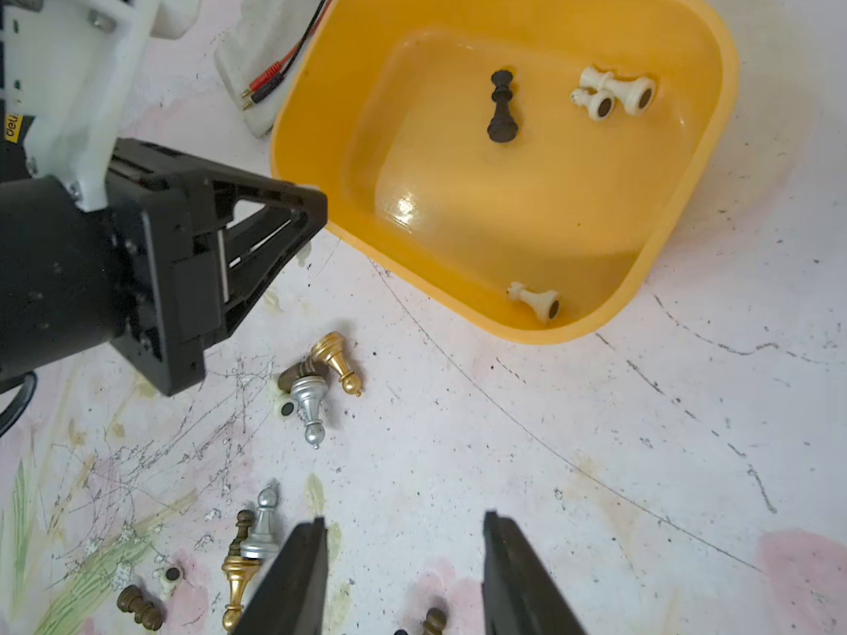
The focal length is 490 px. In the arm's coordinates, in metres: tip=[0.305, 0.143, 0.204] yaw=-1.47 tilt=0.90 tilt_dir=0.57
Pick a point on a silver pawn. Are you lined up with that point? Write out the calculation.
Silver pawn: pixel (260, 546)
Spot straight below the gripper: (580, 478)
Gap right in the image: about -0.204 m
Gap up in the image: about -0.048 m
Image right, in the arm's axes = (cos(yaw), sin(yaw)) = (cos(-1.47), sin(-1.47)) = (0.101, -0.995)
Image up, in the arm's axes = (-sin(yaw), cos(yaw)) = (0.995, 0.101)
Move = gap right * image right + gap up * image up = -0.204 * (0.101, -0.995) + (-0.048) * (0.995, 0.101) = (-0.068, 0.198) m
Goal = tip + move = (0.305, 0.143) + (-0.068, 0.198) = (0.237, 0.341) m
Distance to move = sqrt((-0.068)^2 + 0.198^2) = 0.209 m
Lined up (within 0.02 m)? 0.209 >= 0.02, so no
